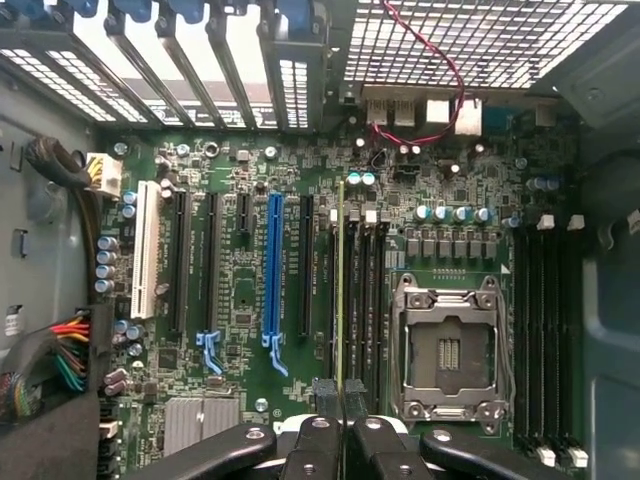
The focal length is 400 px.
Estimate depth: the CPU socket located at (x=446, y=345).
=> The estimated depth of the CPU socket located at (x=446, y=345) from the camera is 25.6cm.
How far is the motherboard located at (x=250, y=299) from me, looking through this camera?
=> The distance between the lens and the motherboard located at (x=250, y=299) is 25.8cm.
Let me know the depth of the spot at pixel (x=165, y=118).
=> Looking through the camera, the spot at pixel (x=165, y=118) is about 24.8cm away.
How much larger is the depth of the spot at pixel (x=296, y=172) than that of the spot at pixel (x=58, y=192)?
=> The depth gap between the spot at pixel (x=58, y=192) and the farther spot at pixel (x=296, y=172) is 4.4cm.
